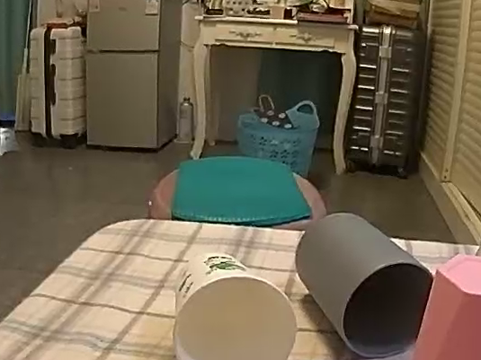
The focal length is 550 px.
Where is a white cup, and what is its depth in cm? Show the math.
Position in the image: (236, 326)
Edges: (175, 319), (296, 325)
Apparent size = sqrt((296 - 175)**2 + (325 - 319)**2) = 121 px
Actual size ~ 6.9 cm
Depth = focal length * actual size / apparent size = 550 * 6.9 / 121 = 31.4 cm
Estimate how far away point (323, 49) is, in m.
2.455
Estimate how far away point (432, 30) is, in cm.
264.0
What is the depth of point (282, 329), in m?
0.318
